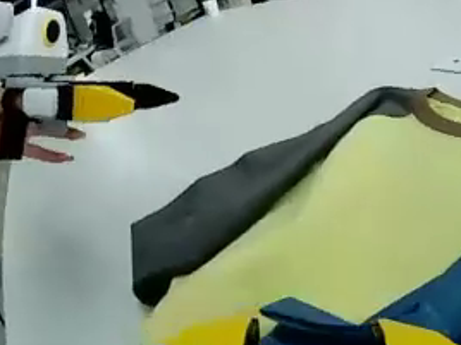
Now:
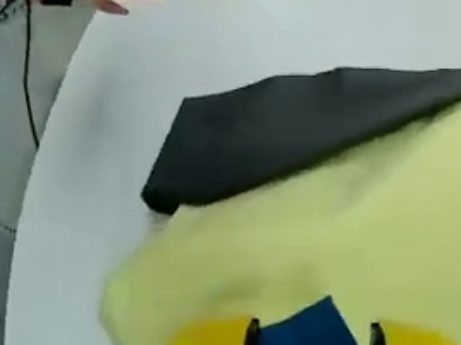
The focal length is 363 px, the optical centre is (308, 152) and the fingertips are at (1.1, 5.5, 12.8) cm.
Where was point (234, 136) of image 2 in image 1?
[191, 224]
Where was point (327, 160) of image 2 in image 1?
[264, 215]
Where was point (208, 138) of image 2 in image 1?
[175, 232]
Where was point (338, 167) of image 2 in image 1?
[274, 213]
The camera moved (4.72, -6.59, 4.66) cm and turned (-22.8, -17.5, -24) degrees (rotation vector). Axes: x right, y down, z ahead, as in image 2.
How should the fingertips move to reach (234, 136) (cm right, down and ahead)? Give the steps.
In image 1: (191, 224)
Lens distortion: small
Corrected for the turn = (191, 224) rotated by (22.8, 17.5, 24) degrees = (314, 51)
Disparity in y = 51 - 136 = -85 px
Pixels from centre = 51 - 152 = -101 px
Depth = (focal length · move down - pixels from centre · move ahead) / disparity = (363 · (-6.59) - (-101) · 4.66) / (-85) = (-2392.17 - (-470.66)) / (-85) = -1921.51 / (-85) = 22.6 cm
Right of the camera = (x - centre x) · depth / focal length = (234 - 308) · 22.6 / 363 = -4.6 cm
Down from the camera = (y - centre y) · depth / focal length = (136 - 152) · 22.6 / 363 = -1.0 cm
From the fingertips = (right, down, depth) - fingertips = (-4.6, -1.0, 22.6) - (1.1, 5.5, 12.8) = (-5.7, -6.5, 9.8) cm
Between the fingers? no
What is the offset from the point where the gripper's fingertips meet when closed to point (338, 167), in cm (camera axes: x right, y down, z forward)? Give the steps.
In image 1: (274, 213)
Lens distortion: small
Corrected for the turn = (274, 213) rotated by (22.8, 17.5, 24) degrees = (393, 74)
Disparity in y = 74 - 167 = -93 px
Pixels from centre = 74 - 152 = -78 px
Depth = (focal length · move down - pixels from centre · move ahead) / disparity = (363 · (-6.59) - (-78) · 4.66) / (-93) = (-2392.17 - (-363.48)) / (-93) = -2028.69 / (-93) = 21.8 cm
Right of the camera = (x - centre x) · depth / focal length = (338 - 308) · 21.8 / 363 = 1.8 cm
Down from the camera = (y - centre y) · depth / focal length = (167 - 152) · 21.8 / 363 = 0.9 cm
From the fingertips = (right, down, depth) - fingertips = (1.8, 0.9, 21.8) - (1.1, 5.5, 12.8) = (0.7, -4.6, 9.0) cm
Between the fingers? no
